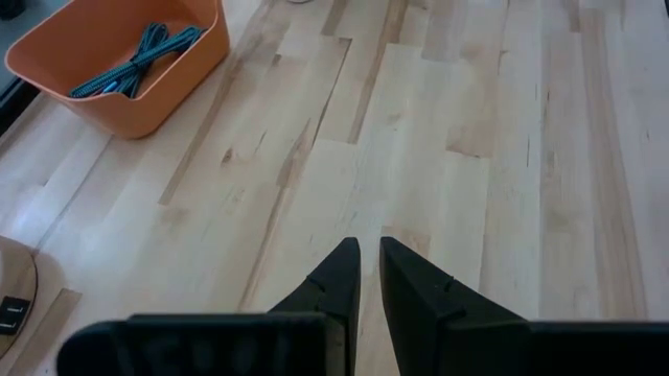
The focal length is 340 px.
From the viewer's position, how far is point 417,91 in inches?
14.70

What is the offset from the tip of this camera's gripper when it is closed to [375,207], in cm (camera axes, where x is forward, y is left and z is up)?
(20.4, -2.5, 0.4)

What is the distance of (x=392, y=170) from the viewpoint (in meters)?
0.33

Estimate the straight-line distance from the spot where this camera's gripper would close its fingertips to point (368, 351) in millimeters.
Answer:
183

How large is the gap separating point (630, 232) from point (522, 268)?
101 millimetres

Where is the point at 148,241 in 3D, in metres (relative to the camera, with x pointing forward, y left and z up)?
(0.314, 0.176, -0.047)

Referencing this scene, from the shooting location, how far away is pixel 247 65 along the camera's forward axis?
1.353ft

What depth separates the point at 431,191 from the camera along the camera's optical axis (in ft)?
1.04

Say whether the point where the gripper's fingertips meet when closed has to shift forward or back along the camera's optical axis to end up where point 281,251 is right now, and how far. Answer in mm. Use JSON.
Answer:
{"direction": "forward", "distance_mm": 192}

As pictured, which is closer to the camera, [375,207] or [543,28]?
[375,207]

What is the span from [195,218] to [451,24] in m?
0.38

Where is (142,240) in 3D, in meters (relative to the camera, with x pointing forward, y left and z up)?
(0.315, 0.183, -0.047)

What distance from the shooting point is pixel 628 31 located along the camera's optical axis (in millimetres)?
390

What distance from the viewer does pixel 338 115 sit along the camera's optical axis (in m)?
0.37

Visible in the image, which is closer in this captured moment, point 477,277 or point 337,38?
point 477,277

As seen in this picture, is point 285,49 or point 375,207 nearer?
point 375,207

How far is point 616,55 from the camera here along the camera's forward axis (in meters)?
0.37

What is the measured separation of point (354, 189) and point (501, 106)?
182mm

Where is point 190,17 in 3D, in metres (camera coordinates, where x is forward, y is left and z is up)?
(0.438, 0.192, 0.227)

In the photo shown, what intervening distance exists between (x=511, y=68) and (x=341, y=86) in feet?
0.63

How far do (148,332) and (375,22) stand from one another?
1.517 ft

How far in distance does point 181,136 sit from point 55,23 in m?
0.18

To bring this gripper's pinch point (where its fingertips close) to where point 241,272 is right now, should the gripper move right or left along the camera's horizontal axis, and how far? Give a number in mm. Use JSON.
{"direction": "left", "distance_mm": 94}

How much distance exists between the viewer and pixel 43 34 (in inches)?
13.90

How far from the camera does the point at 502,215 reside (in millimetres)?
301
